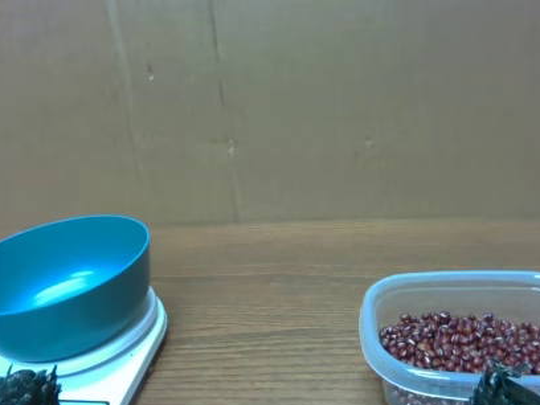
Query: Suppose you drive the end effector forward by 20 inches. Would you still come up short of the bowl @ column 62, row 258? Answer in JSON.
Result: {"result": false}
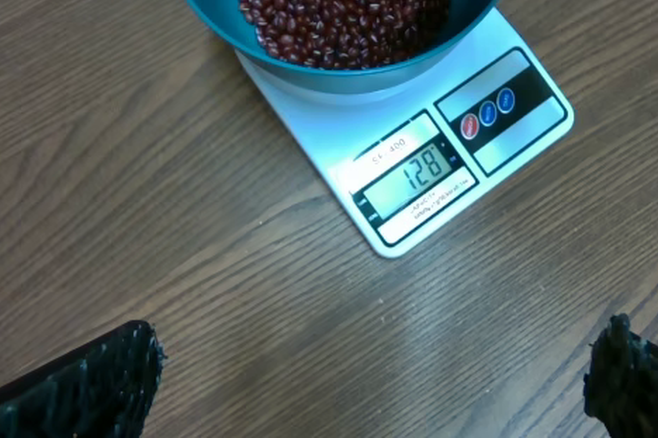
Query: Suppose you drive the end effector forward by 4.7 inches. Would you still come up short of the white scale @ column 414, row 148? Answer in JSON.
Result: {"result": true}
